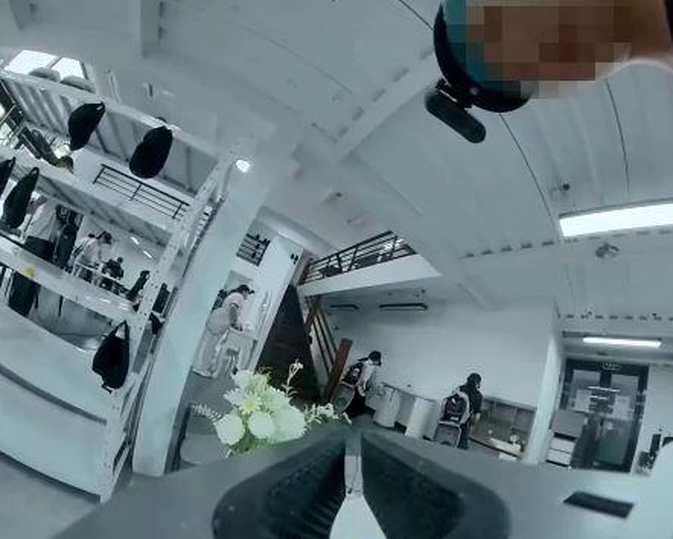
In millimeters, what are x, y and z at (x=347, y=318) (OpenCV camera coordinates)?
(275, 1206, 5522)

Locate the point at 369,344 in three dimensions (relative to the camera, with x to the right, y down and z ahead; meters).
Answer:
(0.688, 1.577, 4.609)

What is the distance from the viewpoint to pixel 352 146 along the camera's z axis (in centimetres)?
183.2

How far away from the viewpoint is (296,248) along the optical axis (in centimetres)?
555.4

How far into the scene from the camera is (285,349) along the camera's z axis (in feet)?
13.247

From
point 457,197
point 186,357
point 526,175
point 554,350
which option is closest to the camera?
point 186,357

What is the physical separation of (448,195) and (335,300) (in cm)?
380.3

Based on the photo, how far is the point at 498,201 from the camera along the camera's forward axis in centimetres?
184.1

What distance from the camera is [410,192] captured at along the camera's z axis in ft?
7.317

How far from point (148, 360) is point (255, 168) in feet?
4.809

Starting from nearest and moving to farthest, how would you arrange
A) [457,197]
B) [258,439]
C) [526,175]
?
[258,439] → [526,175] → [457,197]

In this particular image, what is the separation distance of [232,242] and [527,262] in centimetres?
278.7

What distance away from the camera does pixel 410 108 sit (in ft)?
4.932

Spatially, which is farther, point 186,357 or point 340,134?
point 340,134

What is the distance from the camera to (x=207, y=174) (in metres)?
1.211

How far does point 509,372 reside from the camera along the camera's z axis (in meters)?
2.475

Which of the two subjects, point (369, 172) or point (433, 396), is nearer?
point (369, 172)

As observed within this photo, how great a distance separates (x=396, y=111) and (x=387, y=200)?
854mm

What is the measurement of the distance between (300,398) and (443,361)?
8.143 ft

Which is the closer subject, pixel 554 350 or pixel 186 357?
pixel 186 357

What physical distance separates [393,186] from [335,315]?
4.198 metres

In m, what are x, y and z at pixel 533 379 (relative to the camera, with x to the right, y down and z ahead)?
(2.613, 1.333, 2.187)

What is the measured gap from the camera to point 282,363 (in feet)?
12.503
